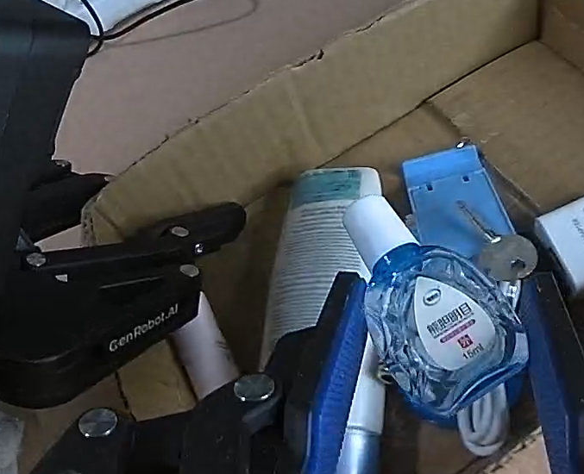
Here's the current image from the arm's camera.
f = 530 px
[INFO] proximity winner the spot at column 51, row 21 vs the spot at column 332, row 220: spot at column 51, row 21
[INFO] camera range to the spot at column 323, row 119 (inches): 10
[INFO] the spot at column 9, row 111 depth (from camera) (inches): 4
[INFO] the spot at column 69, row 268 distance from lens (inches): 7
[INFO] depth of the spot at column 42, row 11 (inches): 5
